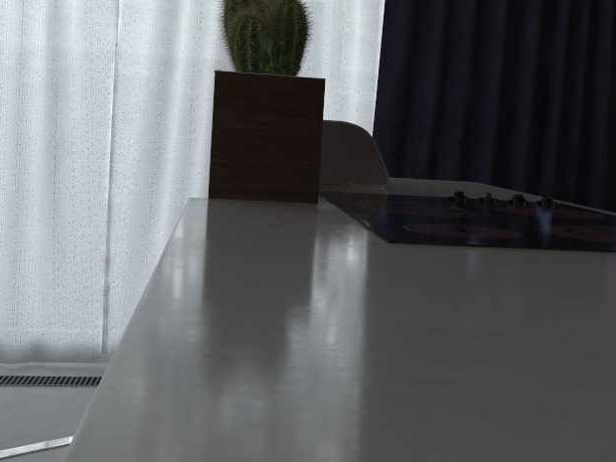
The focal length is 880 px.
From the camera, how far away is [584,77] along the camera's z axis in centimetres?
318

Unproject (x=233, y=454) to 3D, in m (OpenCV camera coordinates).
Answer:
(-0.03, 0.08, 0.32)

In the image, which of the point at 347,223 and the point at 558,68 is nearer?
the point at 347,223

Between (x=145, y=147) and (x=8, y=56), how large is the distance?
554 mm

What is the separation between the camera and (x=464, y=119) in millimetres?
3152

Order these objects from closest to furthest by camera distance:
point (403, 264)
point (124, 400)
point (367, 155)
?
point (124, 400), point (403, 264), point (367, 155)

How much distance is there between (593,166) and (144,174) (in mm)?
1660

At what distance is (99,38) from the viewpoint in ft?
10.1

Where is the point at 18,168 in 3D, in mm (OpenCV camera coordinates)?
(-983, -217, 3086)

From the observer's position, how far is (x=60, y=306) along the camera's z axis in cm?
315

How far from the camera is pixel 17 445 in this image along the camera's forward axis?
2.44m

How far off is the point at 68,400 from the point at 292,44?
1.70m

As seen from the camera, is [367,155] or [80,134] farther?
[80,134]

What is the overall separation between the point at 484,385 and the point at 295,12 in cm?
120

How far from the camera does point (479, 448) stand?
1.10ft

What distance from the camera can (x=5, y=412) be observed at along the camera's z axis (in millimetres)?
2695

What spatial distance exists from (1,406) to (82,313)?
51 centimetres

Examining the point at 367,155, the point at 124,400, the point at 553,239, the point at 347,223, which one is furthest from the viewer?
the point at 367,155

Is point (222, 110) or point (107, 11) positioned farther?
point (107, 11)

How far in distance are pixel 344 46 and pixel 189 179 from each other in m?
0.73

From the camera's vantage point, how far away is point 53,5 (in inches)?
118

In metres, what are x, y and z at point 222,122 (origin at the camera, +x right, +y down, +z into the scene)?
(-0.14, -0.17, 1.41)

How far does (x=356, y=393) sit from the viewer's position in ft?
1.31
